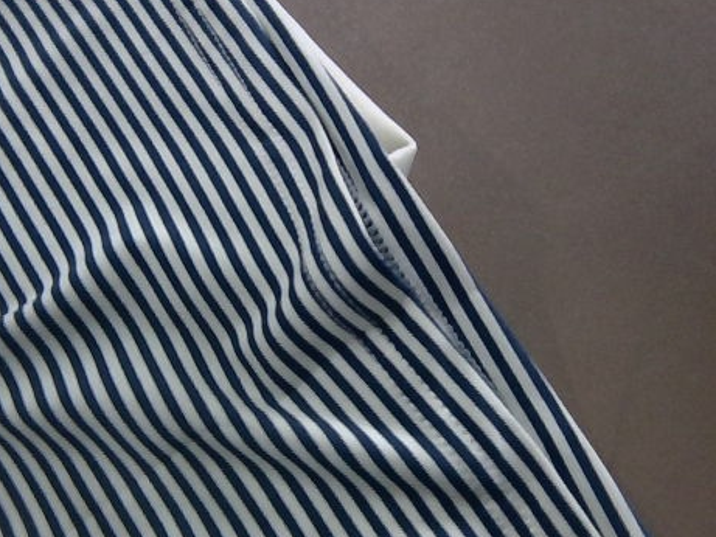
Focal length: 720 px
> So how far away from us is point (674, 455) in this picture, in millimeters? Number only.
192
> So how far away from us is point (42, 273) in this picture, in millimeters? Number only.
218
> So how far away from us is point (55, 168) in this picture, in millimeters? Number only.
228
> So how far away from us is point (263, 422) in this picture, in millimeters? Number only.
196
